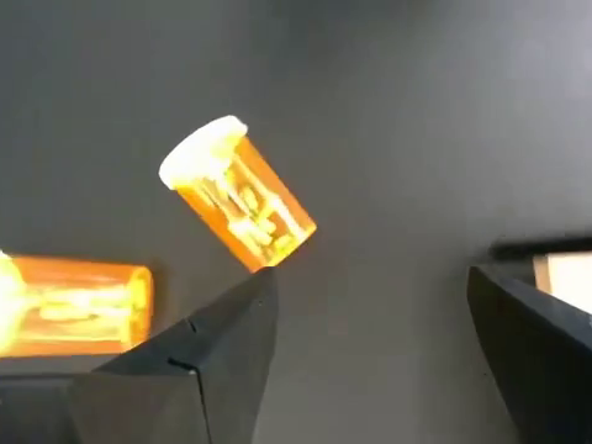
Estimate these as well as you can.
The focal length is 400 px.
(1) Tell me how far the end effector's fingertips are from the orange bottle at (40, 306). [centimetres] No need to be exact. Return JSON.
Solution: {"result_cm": 15}
